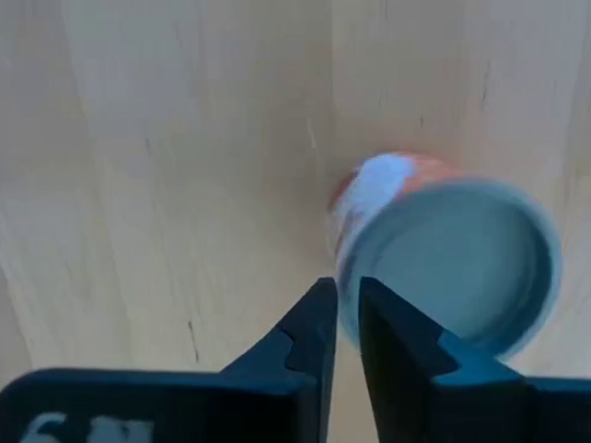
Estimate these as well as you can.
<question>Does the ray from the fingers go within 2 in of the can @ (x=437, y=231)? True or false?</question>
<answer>true</answer>
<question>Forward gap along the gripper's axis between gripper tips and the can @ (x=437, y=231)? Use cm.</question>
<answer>1.2 cm</answer>
